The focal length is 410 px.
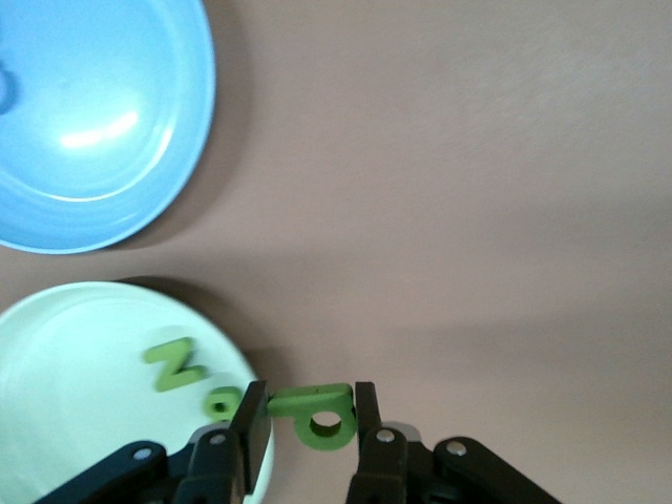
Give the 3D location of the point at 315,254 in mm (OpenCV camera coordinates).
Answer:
(-14, 1, 253)

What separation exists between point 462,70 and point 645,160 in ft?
0.385

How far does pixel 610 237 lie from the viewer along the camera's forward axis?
240 mm

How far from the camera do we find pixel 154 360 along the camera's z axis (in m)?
0.260

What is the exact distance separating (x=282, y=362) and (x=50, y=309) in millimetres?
151

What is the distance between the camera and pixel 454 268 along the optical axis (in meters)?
0.249

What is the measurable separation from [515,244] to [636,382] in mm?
120

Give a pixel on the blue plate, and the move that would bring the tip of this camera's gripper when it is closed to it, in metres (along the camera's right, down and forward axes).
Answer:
[95,127], offset (-0.137, -0.136, 0.081)

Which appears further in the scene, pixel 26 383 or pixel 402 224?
pixel 26 383

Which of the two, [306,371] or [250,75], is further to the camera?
[306,371]

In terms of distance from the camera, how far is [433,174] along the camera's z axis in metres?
0.240

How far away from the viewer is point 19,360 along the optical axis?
0.265 metres

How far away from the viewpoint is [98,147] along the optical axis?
0.246 meters

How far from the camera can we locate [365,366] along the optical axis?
263mm

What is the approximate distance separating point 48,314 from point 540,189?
1.032 feet

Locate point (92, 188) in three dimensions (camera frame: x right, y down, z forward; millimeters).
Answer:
(-152, -40, 250)

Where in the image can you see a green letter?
(316,416)

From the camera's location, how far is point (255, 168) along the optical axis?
24.6cm
